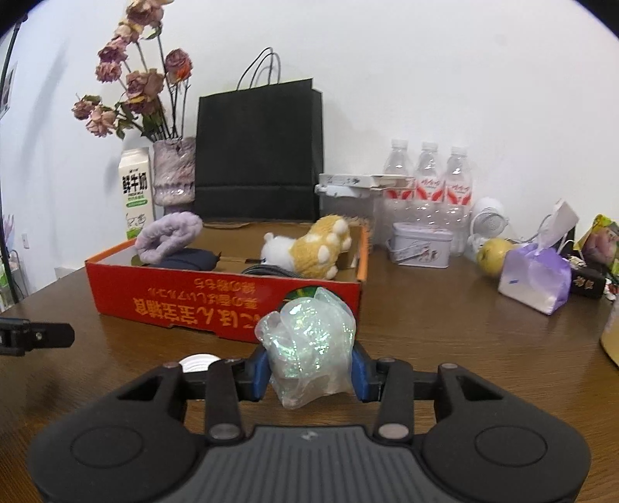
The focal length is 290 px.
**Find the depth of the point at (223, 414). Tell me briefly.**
0.063 m or so.

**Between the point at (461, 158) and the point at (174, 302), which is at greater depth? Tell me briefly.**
That's the point at (461, 158).

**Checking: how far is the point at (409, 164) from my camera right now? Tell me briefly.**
About 0.519 m from the camera.

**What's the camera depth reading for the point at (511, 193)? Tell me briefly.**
Maybe 0.500 m.

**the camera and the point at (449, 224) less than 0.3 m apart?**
no

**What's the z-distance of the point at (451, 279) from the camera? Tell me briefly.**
Looks like 0.422 m.

